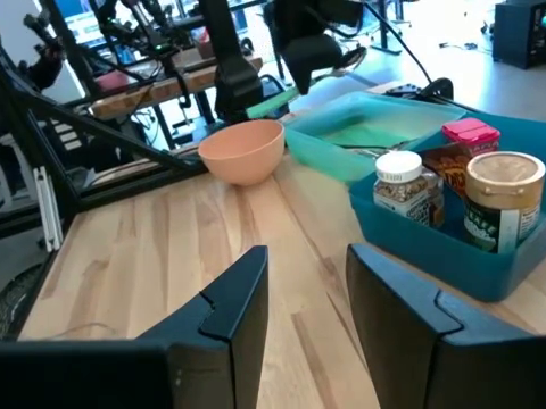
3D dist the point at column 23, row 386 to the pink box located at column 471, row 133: 48.3 cm
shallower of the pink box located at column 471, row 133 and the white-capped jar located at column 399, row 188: the white-capped jar
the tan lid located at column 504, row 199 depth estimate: 29.5 cm
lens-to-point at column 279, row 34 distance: 46.0 cm
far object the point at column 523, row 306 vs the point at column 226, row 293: the point at column 523, row 306
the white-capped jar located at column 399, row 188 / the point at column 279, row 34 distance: 24.9 cm
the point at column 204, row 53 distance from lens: 185.8 cm
